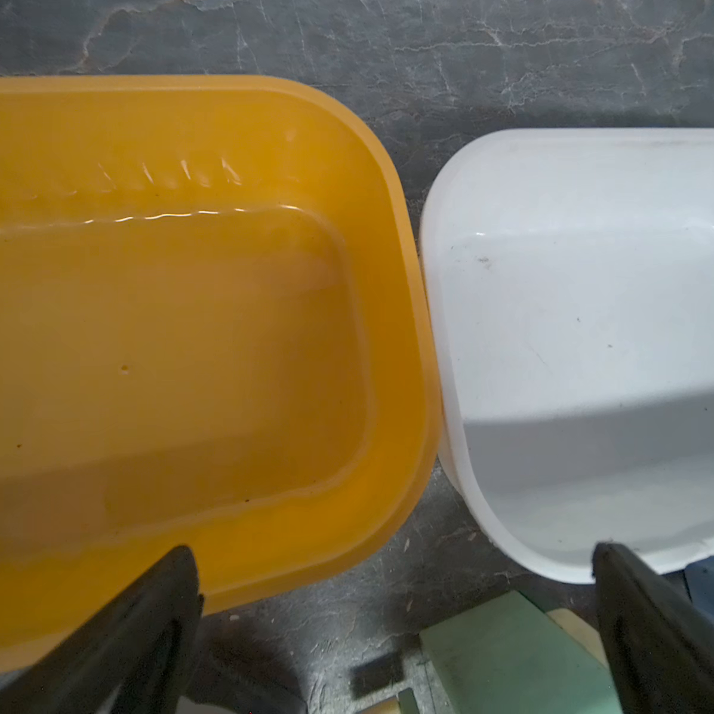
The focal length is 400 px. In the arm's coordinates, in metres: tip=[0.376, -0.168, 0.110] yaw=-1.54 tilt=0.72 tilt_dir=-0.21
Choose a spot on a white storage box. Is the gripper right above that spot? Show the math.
White storage box: pixel (694, 387)
Where the gripper would land: (368, 537)
Gap right in the picture ≈ 0.199 m
Gap up in the picture ≈ 0.056 m
Picture right, in the arm's axes = (cos(yaw), sin(yaw)) = (cos(-1.54), sin(-1.54)) = (0.031, -1.000)
Picture up, in the arm's axes = (-sin(yaw), cos(yaw)) = (1.000, 0.031)
Move = gap right × picture right + gap up × picture up = 0.199 × (0.031, -1.000) + 0.056 × (1.000, 0.031) = (0.062, -0.197) m
Goal = tip + move = (0.376, -0.168) + (0.062, -0.197) = (0.438, -0.365) m
Length of the move = √(0.062² + (-0.197)²) = 0.207 m
Lined up (within 0.02 m)? 0.207 ≥ 0.02, so no
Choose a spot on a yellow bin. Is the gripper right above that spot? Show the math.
Yellow bin: pixel (125, 342)
Where the gripper would land: (368, 537)
Gap right in the picture ≈ -0.102 m
Gap up in the picture ≈ 0.069 m
Picture right, in the arm's axes = (cos(yaw), sin(yaw)) = (cos(-1.54), sin(-1.54)) = (0.031, -1.000)
Picture up, in the arm's axes = (-sin(yaw), cos(yaw)) = (1.000, 0.031)
Move = gap right × picture right + gap up × picture up = -0.102 × (0.031, -1.000) + 0.069 × (1.000, 0.031) = (0.066, 0.104) m
Goal = tip + move = (0.376, -0.168) + (0.066, 0.104) = (0.442, -0.064) m
Length of the move = √(0.066² + 0.104²) = 0.123 m
Lined up (within 0.02 m)? 0.123 ≥ 0.02, so no
